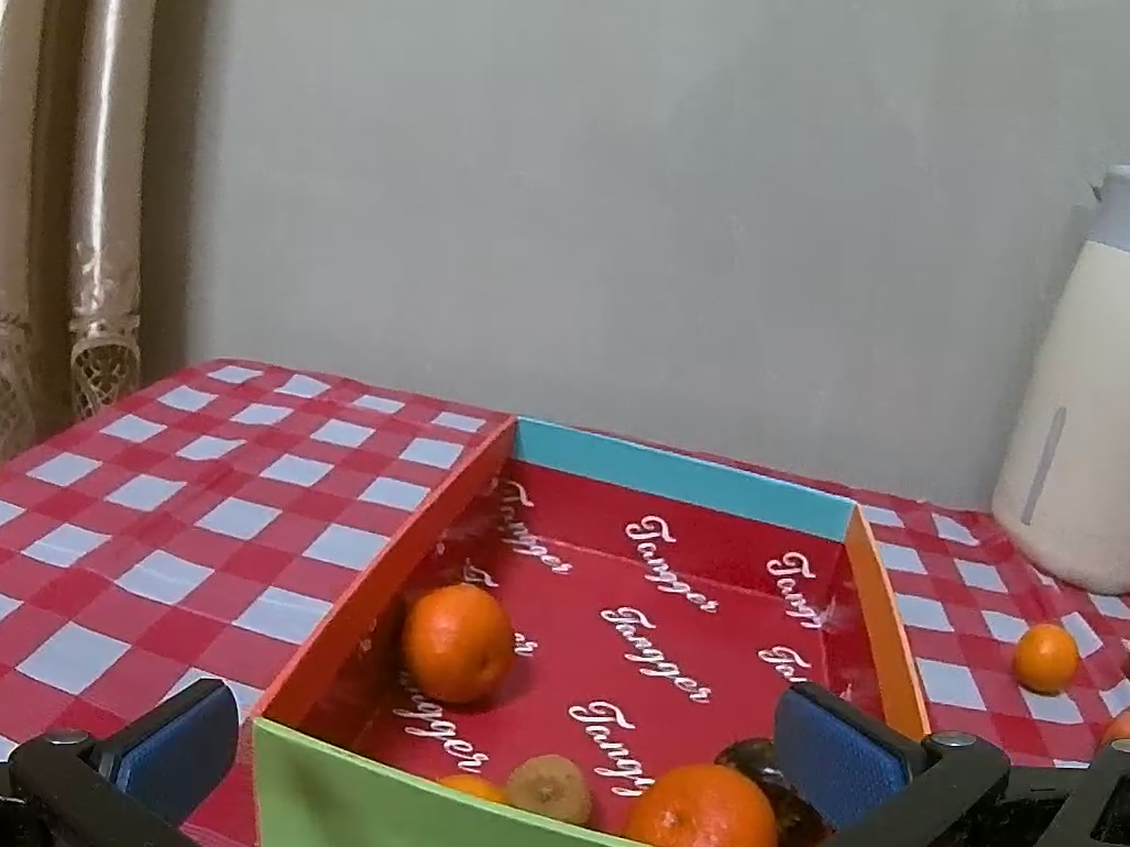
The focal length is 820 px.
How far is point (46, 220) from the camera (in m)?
0.518
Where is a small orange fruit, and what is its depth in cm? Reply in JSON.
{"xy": [702, 809], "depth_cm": 18.4}
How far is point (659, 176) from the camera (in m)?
0.520
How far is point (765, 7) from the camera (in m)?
0.461
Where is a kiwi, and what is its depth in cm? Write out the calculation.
Pixel: (549, 784)
Endpoints: (510, 772), (591, 799)
Size in the image = √((591 - 510)² + (799 - 772)²) = 85 px
Real size ≈ 2.3 cm
Distance from the camera = focal length · real size / size in the image = 820 · 2.3 / 85 = 22.2 cm
